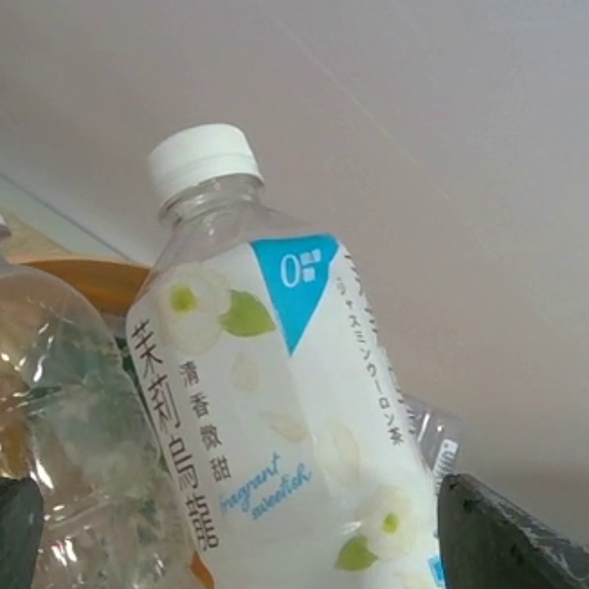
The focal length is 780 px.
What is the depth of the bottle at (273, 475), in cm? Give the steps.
Real size ≈ 5.7 cm
Endpoints: (185, 506), (408, 429)
Size in pixels = √((408 - 185)² + (506 - 429)²) = 236 px
Depth = focal length × real size / size in pixels = 780 × 5.7 / 236 = 18.8 cm
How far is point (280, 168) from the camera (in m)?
0.399
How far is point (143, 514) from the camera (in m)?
0.189
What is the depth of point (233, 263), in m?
0.182
